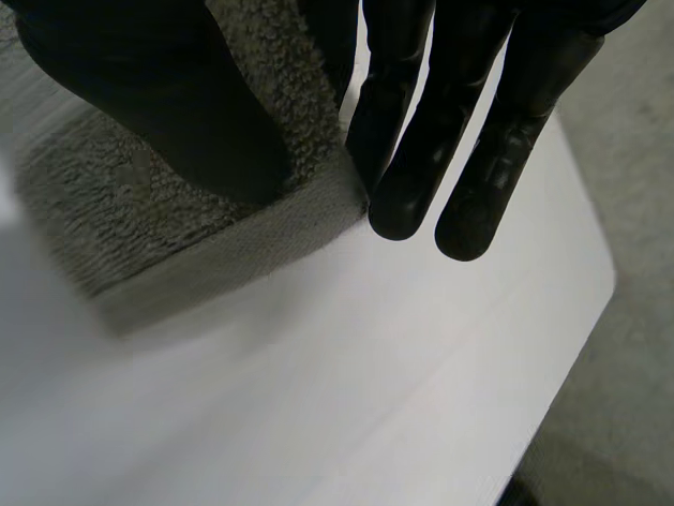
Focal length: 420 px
### Any idea how far the surface at <391, 391> is from the surface at <246, 487>?
(A) 0.063 m
(B) 0.118 m
(B)

### Let me know whether the surface at <457, 464> is farther from the camera than 0.63 m.
(A) No
(B) Yes
(A)

### Need depth of the surface at <383, 358> from the camera.
(A) 0.522 m
(B) 0.930 m
(C) 0.293 m
(C)

### From this vantage point, how far off is the surface at <416, 308>?
(A) 0.325 m
(B) 0.628 m
(A)

### I want to know how far the surface at <246, 487> is from the camera.
(A) 0.212 m
(B) 0.124 m
(A)

### What is the distance between the camera and the surface at <427, 385>?
(A) 0.317 m
(B) 0.164 m
(A)

### what's the real distance the surface at <427, 385> to the surface at <457, 464>
(A) 0.027 m
(B) 0.069 m
(C) 0.043 m
(B)

### What's farther from the viewpoint: the surface at <391, 391> or the surface at <629, 425>?
(A) the surface at <391, 391>
(B) the surface at <629, 425>
(B)

